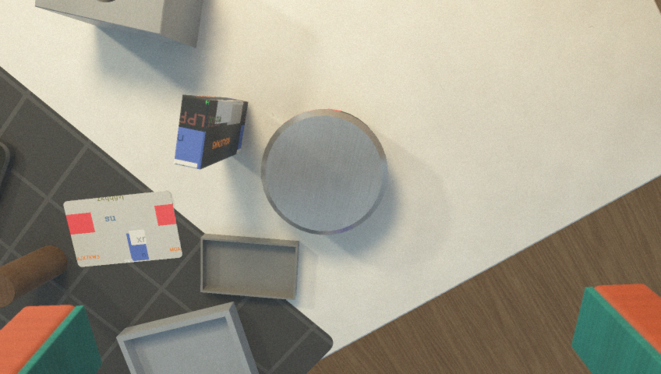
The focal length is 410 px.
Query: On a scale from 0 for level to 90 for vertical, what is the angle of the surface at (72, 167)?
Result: About 0 deg
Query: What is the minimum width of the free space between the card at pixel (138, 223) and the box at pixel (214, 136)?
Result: About 5 cm
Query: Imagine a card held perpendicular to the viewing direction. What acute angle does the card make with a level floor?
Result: About 12 deg
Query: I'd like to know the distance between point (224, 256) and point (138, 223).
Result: About 7 cm
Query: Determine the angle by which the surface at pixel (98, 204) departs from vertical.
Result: About 90 deg
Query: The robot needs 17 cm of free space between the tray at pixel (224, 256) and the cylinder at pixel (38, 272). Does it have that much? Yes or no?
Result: No
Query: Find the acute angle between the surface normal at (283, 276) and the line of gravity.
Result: About 0 deg
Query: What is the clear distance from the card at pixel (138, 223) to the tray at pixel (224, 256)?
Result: About 2 cm
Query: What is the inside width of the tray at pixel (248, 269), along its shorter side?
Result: About 4 cm
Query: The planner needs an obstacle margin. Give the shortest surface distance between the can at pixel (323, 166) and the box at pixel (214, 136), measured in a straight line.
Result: About 2 cm
